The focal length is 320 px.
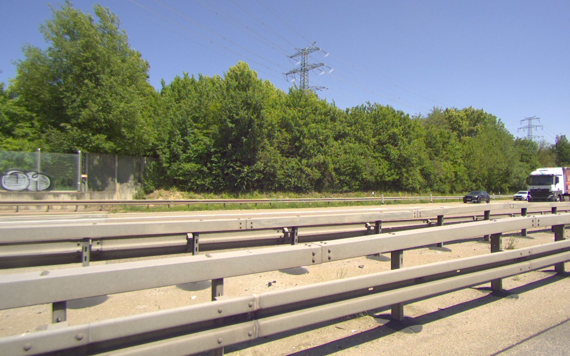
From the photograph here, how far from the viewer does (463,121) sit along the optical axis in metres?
68.1

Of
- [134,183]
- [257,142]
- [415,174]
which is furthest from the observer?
[415,174]

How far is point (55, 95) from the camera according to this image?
2122 cm

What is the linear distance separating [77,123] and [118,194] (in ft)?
17.6

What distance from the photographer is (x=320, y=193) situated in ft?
111

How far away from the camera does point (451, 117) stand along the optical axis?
7030 cm

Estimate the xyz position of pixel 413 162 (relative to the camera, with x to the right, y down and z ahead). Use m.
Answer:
(18.16, -2.13, 44.42)

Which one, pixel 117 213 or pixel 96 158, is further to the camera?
pixel 96 158

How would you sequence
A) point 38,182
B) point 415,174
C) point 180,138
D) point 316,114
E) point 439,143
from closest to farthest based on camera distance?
point 38,182 → point 180,138 → point 316,114 → point 415,174 → point 439,143

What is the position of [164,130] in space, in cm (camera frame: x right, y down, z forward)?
(-973, -370, 2572)

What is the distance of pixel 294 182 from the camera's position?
31954mm

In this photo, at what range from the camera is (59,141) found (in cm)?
2108

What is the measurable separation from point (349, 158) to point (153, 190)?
2122 cm

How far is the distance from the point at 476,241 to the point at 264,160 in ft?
75.4

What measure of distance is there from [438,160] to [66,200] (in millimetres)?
49323

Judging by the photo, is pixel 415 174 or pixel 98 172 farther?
pixel 415 174

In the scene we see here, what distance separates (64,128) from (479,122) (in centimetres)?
7380

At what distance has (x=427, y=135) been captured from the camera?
5376 centimetres

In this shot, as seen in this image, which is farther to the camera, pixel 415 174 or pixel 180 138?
pixel 415 174

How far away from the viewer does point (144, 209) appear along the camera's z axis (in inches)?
805

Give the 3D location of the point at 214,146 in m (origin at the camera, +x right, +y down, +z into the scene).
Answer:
(-5.98, -2.54, 26.78)

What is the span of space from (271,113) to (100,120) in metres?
15.5

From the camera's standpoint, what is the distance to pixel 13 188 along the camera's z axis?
8.81m
